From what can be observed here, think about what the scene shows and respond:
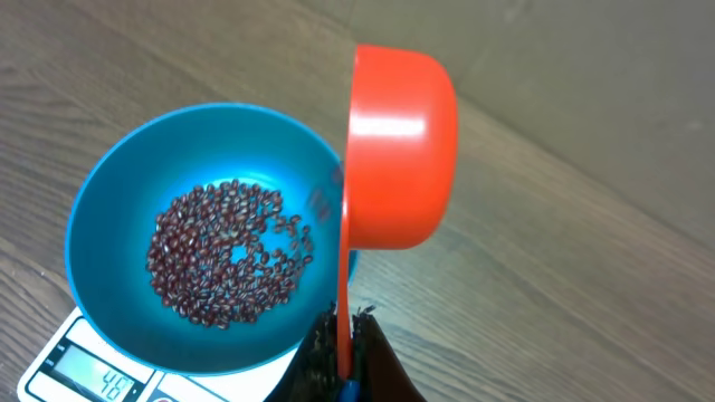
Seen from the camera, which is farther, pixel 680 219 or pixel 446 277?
pixel 680 219

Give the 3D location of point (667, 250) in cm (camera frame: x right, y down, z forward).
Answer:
(34.5, 5.7, 39.6)

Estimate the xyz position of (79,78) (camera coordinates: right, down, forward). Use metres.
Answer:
(-0.262, -0.115, 0.343)

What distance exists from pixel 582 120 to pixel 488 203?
0.128m

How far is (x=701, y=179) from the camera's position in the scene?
35.4 cm

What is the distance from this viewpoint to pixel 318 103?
383 mm

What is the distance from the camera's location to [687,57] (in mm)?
284

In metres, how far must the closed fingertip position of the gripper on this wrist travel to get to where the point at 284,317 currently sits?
0.174

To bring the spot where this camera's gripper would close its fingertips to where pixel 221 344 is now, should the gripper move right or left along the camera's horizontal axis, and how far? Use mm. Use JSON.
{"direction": "left", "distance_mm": 87}

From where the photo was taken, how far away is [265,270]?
0.267 metres

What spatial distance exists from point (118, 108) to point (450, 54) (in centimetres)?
33.6

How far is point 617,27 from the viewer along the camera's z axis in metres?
0.292

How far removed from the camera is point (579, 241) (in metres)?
0.380

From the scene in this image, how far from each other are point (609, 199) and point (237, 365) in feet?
1.382

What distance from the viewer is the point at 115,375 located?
0.248 m

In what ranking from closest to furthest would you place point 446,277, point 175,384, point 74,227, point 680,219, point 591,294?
point 74,227 < point 175,384 < point 446,277 < point 591,294 < point 680,219

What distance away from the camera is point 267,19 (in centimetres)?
41.2

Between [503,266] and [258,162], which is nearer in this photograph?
[258,162]

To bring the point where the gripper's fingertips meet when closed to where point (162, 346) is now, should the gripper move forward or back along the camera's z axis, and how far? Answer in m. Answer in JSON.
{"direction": "forward", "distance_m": 0.115}

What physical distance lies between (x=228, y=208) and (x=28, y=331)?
0.555ft

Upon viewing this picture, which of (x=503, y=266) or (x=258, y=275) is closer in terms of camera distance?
(x=258, y=275)

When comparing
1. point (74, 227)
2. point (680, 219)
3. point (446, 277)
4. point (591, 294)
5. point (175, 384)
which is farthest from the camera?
point (680, 219)

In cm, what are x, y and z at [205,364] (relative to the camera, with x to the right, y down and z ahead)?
(-8.3, 9.1, 19.9)

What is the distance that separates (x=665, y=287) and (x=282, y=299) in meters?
0.398

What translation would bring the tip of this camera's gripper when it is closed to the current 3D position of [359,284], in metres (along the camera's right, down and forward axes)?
(0.004, 0.040, 0.225)

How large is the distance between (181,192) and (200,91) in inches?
5.38

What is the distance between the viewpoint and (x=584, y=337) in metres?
0.342
